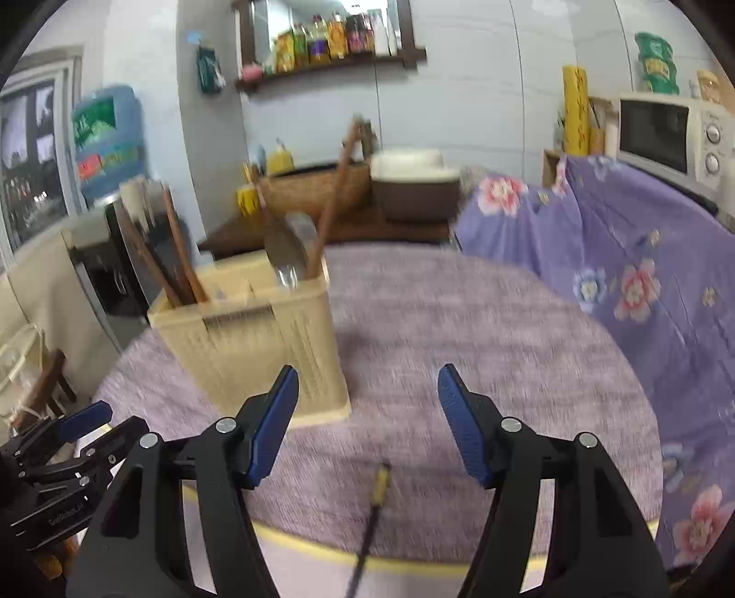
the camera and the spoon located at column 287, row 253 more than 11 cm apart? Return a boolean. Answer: True
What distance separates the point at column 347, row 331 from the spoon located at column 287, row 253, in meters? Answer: Roughly 0.181 m.
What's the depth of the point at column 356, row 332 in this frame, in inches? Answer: I'd say 14.6 in.
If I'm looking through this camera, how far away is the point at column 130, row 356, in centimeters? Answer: 34.9 cm from the camera.
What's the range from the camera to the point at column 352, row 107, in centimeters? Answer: That's 93.0 cm.
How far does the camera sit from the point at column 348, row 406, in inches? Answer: 10.6 in from the camera.
